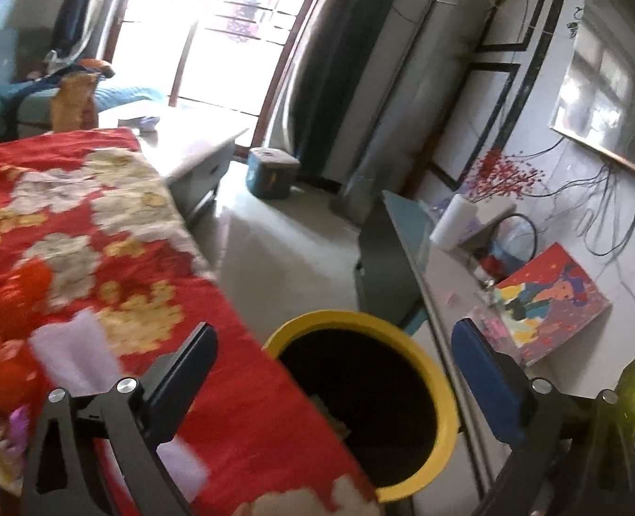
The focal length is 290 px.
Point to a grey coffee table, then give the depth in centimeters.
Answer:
(191, 147), 94.3 centimeters

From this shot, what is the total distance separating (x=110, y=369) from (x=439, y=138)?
6.289 ft

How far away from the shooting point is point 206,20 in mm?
1533

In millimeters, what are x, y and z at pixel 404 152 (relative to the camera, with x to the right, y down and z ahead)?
(529, -642, 1617)

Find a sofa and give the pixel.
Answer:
[0,100]

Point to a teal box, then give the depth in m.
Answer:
(273, 177), 1.640 m

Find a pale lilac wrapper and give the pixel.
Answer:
[74, 353]

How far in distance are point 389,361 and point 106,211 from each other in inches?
17.71

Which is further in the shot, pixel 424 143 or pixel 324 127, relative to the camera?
pixel 324 127

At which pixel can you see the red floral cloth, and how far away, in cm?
(112, 231), 26.3 cm

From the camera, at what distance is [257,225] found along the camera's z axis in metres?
1.482

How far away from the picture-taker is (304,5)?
147.9 centimetres

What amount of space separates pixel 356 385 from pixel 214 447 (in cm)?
33.4

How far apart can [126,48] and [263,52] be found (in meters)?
1.274

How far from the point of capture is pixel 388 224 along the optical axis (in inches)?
42.08

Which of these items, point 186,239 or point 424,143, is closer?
point 186,239

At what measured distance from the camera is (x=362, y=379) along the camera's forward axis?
1.448ft

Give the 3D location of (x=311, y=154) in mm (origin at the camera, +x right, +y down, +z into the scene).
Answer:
(-42, -703, 1873)

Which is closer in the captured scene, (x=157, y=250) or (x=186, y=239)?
(x=157, y=250)

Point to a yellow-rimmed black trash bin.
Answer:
(444, 411)

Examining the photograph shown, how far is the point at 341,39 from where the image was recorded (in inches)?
54.06

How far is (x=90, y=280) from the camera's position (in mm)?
214

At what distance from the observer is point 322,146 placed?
1.866 meters
